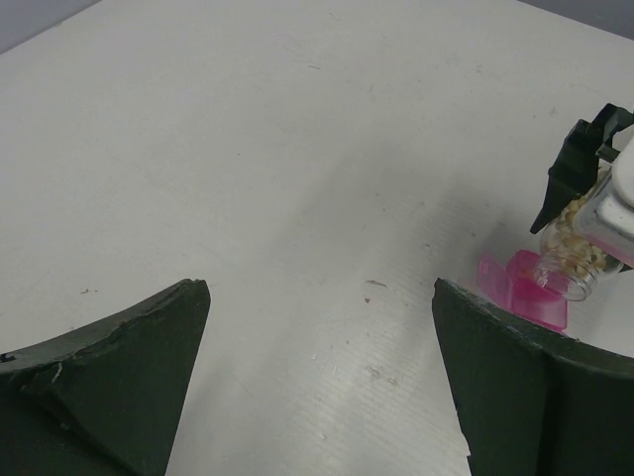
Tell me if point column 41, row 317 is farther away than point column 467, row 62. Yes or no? No.
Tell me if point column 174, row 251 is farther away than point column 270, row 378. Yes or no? Yes.
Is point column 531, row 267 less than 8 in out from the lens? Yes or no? No.
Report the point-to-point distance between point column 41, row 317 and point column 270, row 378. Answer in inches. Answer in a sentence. It's about 6.7 in.
